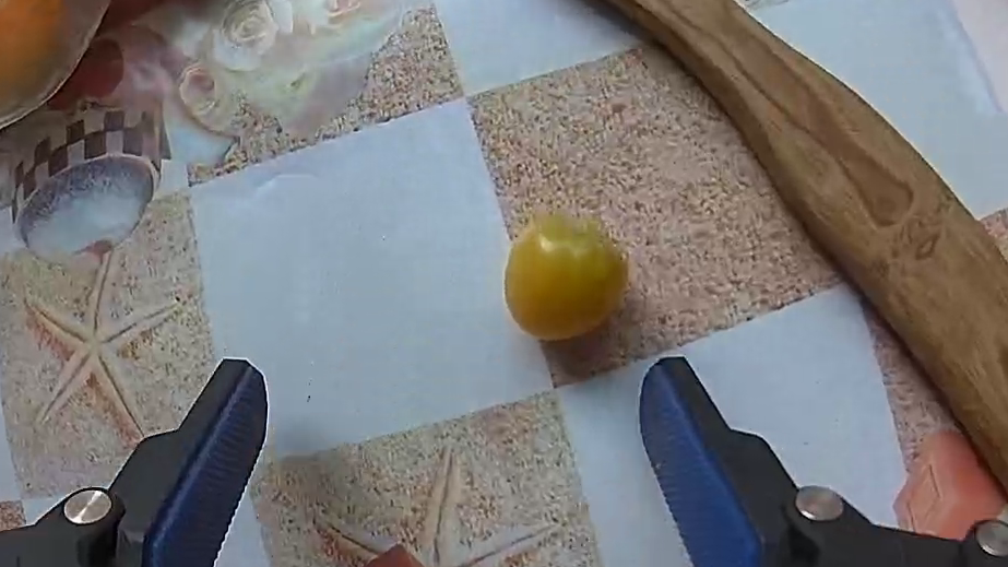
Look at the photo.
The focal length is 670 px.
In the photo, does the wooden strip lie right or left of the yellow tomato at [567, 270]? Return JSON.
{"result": "right"}
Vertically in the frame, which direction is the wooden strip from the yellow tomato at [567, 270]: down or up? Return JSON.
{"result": "up"}
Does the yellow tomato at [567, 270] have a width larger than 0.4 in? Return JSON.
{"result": true}
